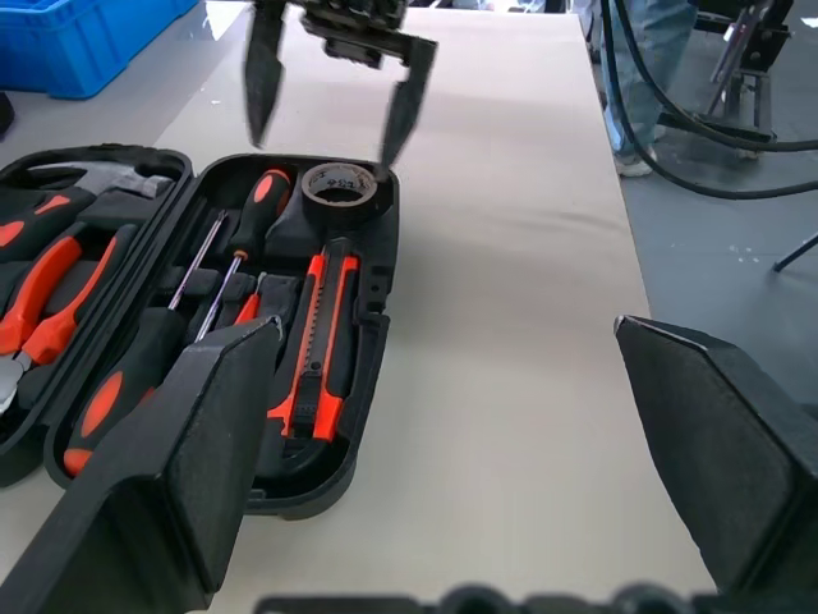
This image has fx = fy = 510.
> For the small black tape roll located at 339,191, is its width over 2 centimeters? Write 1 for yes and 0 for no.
1
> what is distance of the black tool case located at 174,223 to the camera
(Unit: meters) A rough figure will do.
0.31
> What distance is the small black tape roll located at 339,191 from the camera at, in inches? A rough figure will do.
14
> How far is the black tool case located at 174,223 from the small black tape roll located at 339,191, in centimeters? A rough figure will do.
11
